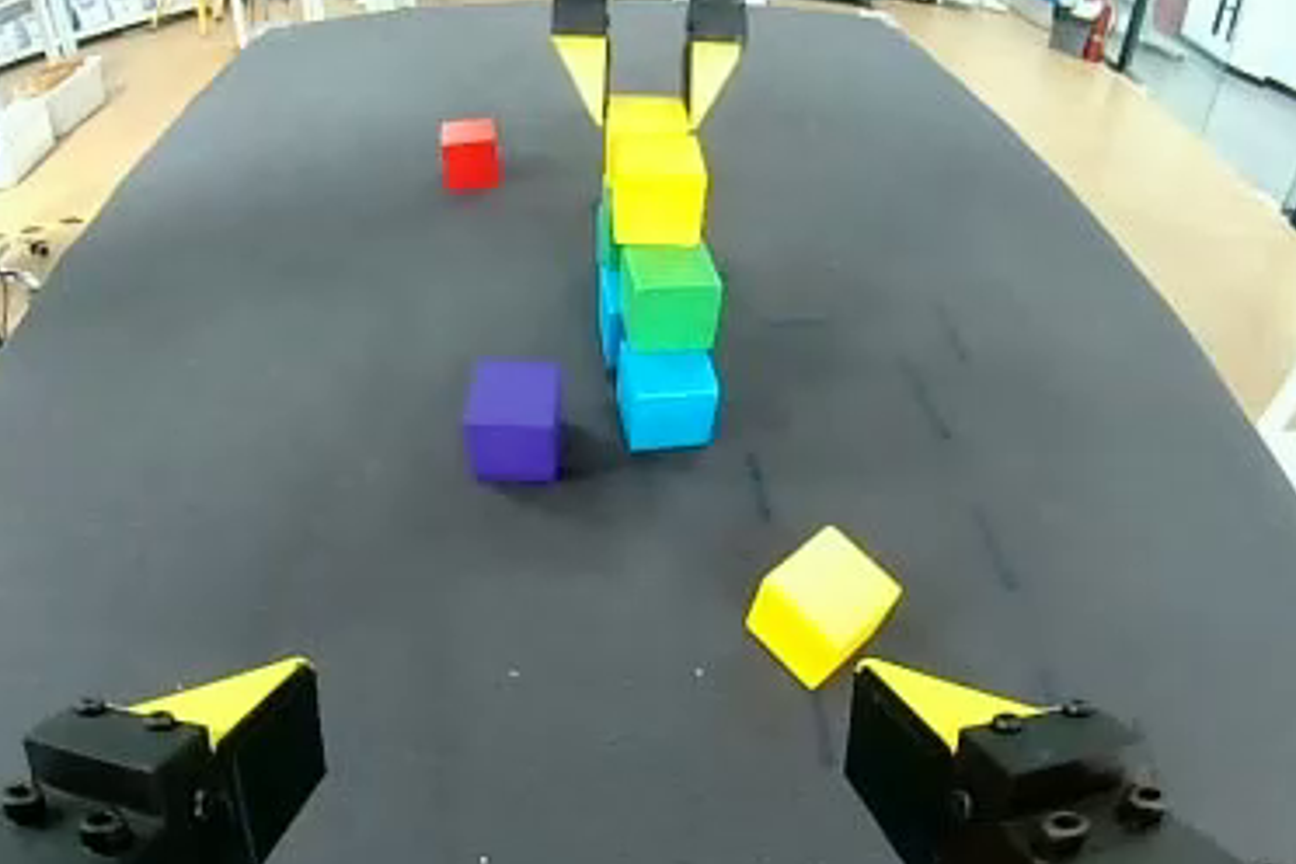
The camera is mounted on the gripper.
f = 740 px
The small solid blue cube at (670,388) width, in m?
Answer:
0.035 meters
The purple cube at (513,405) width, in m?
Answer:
0.032 meters
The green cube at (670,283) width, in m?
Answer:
0.033 meters
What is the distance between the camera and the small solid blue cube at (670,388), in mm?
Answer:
251 millimeters
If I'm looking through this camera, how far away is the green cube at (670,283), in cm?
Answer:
24.1 centimeters
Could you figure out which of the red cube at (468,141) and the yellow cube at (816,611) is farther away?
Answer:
The red cube
